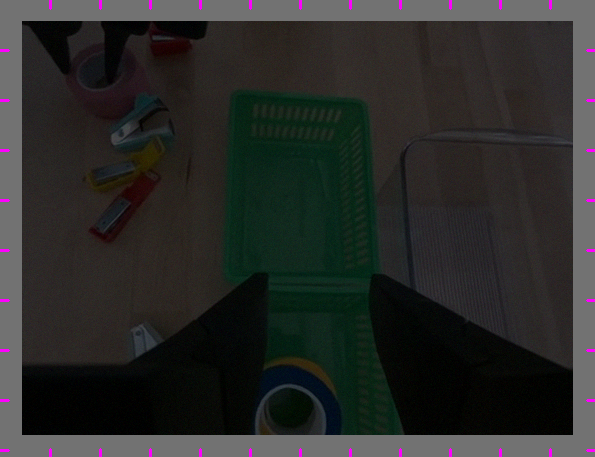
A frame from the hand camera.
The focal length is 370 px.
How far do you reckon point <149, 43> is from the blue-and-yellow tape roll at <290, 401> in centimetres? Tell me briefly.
33.3 cm
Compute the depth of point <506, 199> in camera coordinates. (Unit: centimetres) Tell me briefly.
That's 37.1 cm.
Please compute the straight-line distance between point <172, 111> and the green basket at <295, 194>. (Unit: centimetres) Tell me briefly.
13.7 cm
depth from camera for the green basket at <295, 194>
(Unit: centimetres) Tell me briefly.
The green basket at <295, 194> sits about 33.8 cm away.
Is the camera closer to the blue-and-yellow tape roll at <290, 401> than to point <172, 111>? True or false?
True
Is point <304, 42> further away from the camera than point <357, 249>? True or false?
True
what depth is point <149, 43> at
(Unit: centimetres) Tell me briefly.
I'd say 34.1 cm.
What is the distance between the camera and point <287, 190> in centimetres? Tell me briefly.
The depth is 33.7 cm.
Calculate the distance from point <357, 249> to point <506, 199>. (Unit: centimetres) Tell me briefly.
They're about 17.9 cm apart.
